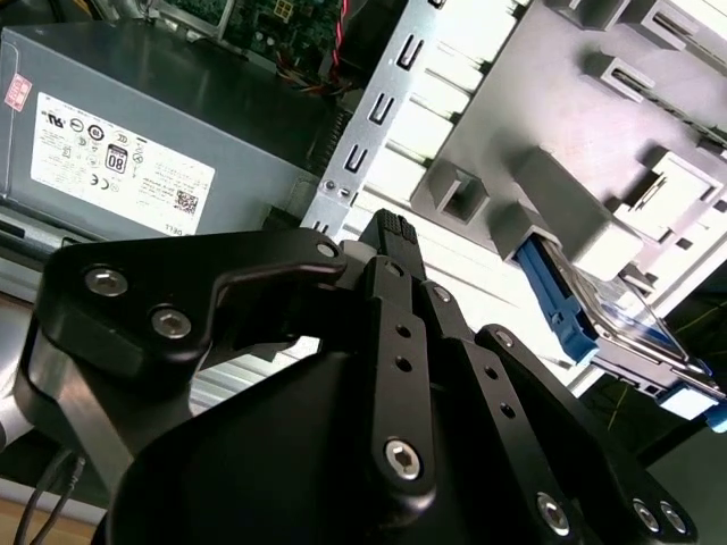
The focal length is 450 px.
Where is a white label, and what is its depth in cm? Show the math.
Position in the image: (92, 159)
Endpoints: (34, 135), (203, 204)
Apparent size = sqrt((203 - 34)^2 + (204 - 135)^2) = 183 px
Actual size: about 7.7 cm
Distance from the camera = focal length * actual size / apparent size = 450 * 7.7 / 183 = 18.9 cm
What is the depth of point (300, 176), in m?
0.202
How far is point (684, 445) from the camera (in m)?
1.655
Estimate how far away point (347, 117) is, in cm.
31.1
